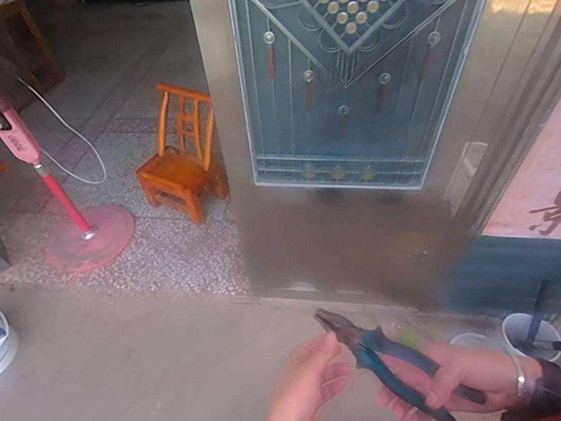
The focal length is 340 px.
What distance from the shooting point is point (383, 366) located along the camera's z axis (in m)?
0.407

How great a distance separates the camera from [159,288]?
1558mm

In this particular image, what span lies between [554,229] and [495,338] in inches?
24.30

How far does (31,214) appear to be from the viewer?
6.263ft

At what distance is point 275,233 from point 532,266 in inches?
37.02

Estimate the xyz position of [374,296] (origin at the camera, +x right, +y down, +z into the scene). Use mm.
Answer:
(405, 368, 1462)

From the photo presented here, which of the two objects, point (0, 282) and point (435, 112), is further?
point (0, 282)

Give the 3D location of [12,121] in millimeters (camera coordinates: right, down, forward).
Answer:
(-962, -320, 1221)

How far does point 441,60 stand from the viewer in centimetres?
73.8

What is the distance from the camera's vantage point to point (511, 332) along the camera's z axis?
1201 mm

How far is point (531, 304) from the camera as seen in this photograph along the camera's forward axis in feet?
4.333

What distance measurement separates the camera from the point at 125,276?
5.187ft

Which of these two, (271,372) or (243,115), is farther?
(271,372)

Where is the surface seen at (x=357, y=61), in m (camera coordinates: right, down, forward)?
(0.161, -0.312, 0.715)

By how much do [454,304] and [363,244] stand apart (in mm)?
456

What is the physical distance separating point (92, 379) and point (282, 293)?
84.8cm

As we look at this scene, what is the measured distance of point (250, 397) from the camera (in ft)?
4.742

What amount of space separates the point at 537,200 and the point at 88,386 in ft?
5.654

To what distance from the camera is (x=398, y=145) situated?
2.848 ft

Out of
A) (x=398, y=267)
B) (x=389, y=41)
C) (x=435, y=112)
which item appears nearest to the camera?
(x=389, y=41)

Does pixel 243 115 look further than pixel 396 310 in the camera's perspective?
No

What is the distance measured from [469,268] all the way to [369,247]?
0.373 metres

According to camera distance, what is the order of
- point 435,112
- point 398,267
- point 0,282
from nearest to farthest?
1. point 435,112
2. point 398,267
3. point 0,282
